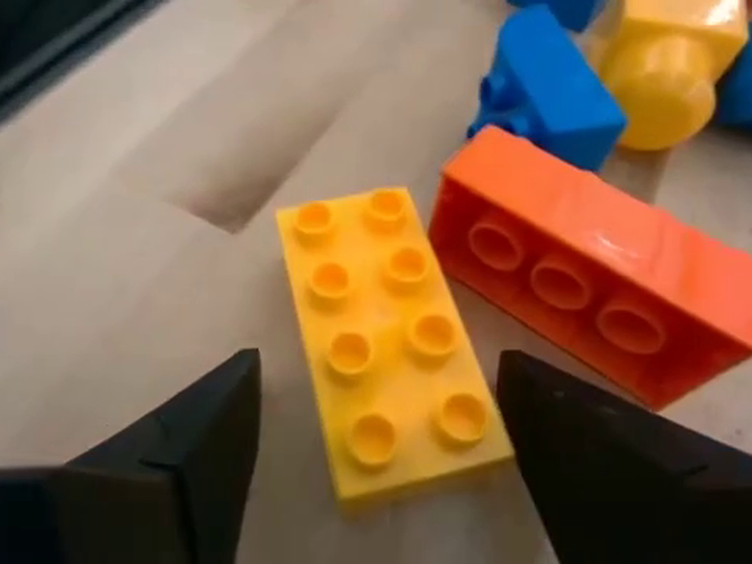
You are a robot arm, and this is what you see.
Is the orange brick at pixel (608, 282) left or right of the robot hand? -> Right, judging by the image.
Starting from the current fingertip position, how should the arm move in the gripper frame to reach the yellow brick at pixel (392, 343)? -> That's 0.0 cm right, 1.0 cm up and 0.6 cm back.
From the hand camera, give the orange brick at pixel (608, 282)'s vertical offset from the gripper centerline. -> Moving 2.2 cm up aligns it.
